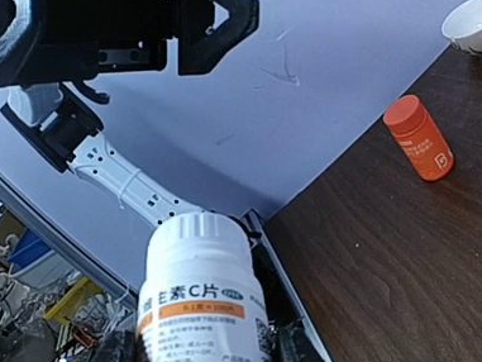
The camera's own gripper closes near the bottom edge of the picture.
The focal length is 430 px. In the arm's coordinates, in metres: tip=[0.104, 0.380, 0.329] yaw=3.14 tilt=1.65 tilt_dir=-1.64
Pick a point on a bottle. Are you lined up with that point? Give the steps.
Bottle: at (205, 327)
Where the gripper would land if it went straight down: (211, 352)
Gap right in the picture: about 0.009 m
Gap up in the picture: about -0.006 m (as if seen from straight overhead; perspective puts the point's pixel above the landing spot)
Picture right, in the arm's axes = (cos(yaw), sin(yaw)) = (cos(3.14), sin(3.14)) = (-1.000, 0.002)
Picture up, in the arm's axes = (-sin(yaw), cos(yaw)) = (-0.002, -1.000)
Move = gap right * picture right + gap up * picture up = 0.009 * (-1.000, 0.002) + (-0.006) * (-0.002, -1.000) = (-0.009, 0.006) m
Goal = tip + move = (0.104, 0.380) + (-0.009, 0.006) = (0.095, 0.386) m
Distance to move = sqrt((-0.009)^2 + 0.006^2) = 0.011 m
Lined up (within 0.02 m)? 0.011 < 0.02, so yes
